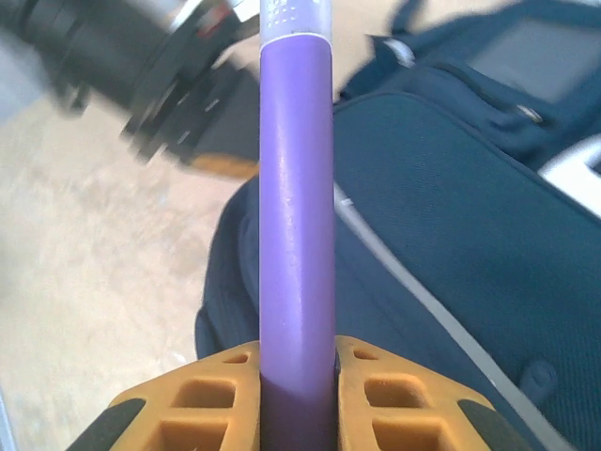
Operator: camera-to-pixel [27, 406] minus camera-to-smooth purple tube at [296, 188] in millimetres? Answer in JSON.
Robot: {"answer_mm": 244}
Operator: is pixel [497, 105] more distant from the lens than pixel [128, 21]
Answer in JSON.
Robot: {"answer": true}
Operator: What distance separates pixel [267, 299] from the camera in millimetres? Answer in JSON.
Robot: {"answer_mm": 70}
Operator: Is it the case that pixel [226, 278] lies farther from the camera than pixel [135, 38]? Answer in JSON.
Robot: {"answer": true}
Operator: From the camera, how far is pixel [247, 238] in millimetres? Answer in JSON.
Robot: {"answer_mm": 273}
